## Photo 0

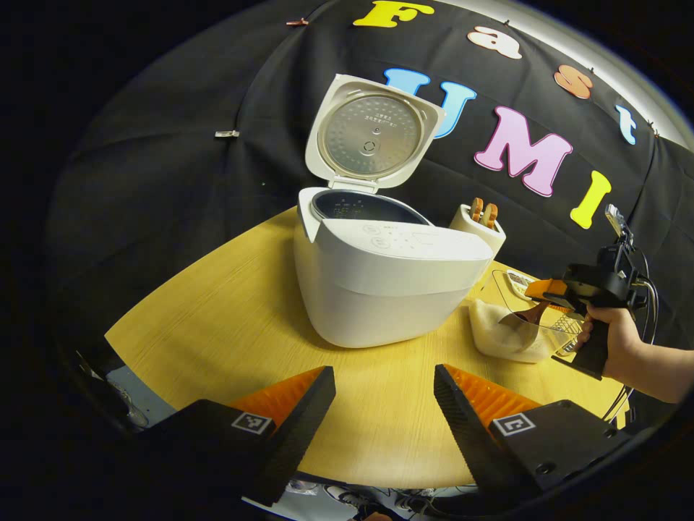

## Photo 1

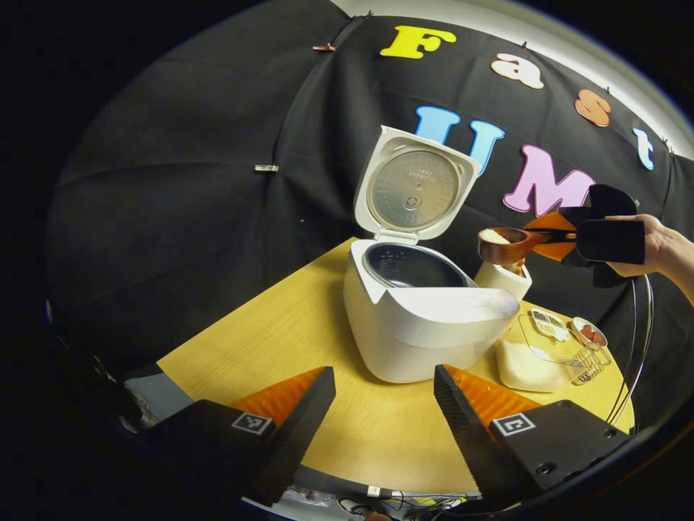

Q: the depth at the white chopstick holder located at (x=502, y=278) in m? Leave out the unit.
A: 0.468
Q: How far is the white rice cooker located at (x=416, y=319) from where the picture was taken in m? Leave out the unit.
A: 0.226
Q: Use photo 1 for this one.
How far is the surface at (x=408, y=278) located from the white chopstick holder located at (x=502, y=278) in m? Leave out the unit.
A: 0.241
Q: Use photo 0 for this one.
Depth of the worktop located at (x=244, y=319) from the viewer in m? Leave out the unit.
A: 0.297
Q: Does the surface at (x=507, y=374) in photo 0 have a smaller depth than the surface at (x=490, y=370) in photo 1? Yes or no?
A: yes
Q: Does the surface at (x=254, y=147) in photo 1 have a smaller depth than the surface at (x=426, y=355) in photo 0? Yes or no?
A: no
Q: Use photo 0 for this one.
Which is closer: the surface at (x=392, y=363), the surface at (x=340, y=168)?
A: surface at (x=392, y=363)
